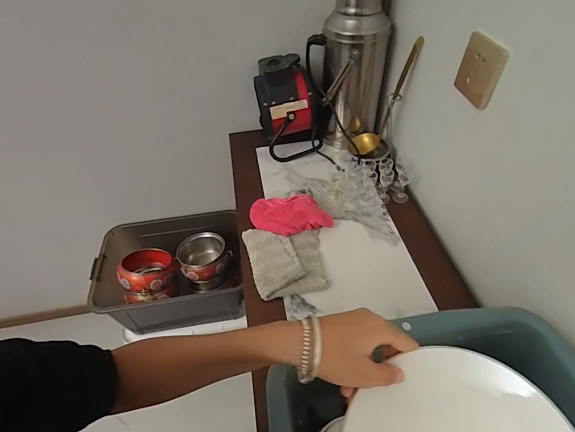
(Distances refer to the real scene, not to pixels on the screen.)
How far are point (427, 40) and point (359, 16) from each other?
0.532ft

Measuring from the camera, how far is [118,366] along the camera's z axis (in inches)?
12.48

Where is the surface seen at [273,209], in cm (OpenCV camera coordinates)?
(-3.1, -1.5, 77.2)

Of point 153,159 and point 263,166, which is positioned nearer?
point 263,166

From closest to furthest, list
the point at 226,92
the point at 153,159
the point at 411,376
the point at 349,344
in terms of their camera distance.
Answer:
the point at 349,344, the point at 411,376, the point at 226,92, the point at 153,159

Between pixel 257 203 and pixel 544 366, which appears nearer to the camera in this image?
pixel 544 366

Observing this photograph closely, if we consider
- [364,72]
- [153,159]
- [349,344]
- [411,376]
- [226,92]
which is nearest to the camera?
[349,344]

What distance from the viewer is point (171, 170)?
119.8 centimetres

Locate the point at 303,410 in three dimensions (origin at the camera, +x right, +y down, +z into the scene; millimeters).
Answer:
(25, 300, 533)

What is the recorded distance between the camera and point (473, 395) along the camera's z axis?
30.0 cm

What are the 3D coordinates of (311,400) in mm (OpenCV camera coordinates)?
(38, 287, 536)

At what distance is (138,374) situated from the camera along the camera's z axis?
31.4cm

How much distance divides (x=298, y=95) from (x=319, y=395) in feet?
2.198

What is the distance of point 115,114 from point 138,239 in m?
0.524

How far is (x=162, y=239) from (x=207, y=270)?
0.263m

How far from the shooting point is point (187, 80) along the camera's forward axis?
0.912 metres

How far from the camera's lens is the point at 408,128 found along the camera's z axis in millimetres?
849

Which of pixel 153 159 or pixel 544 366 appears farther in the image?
pixel 153 159

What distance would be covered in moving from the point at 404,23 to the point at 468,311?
629 mm

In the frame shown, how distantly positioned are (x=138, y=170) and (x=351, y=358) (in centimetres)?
108.0

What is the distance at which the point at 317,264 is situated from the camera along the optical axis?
707 millimetres

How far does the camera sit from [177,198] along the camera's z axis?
127.3 centimetres

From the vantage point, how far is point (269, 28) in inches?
32.55
